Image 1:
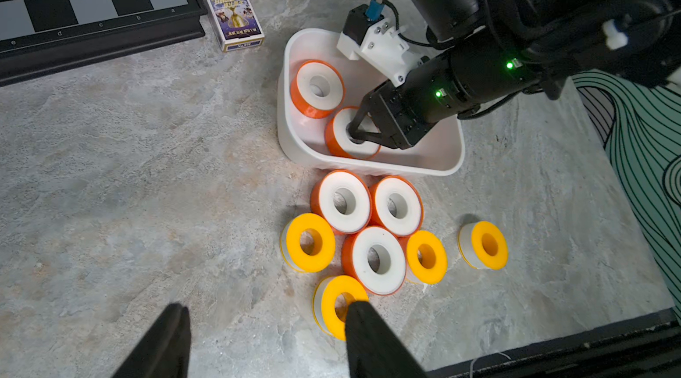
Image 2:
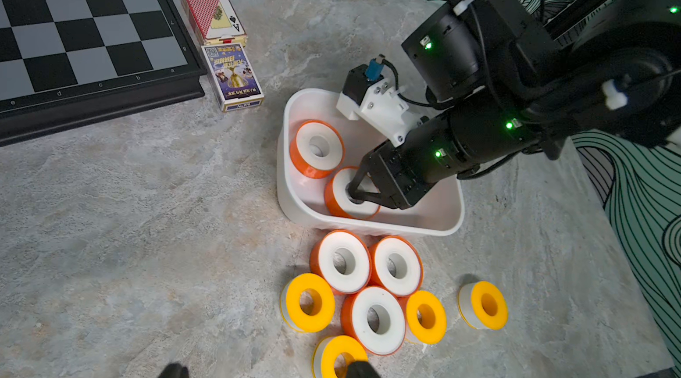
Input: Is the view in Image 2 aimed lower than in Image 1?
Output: No
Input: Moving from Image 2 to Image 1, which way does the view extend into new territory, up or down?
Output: Down
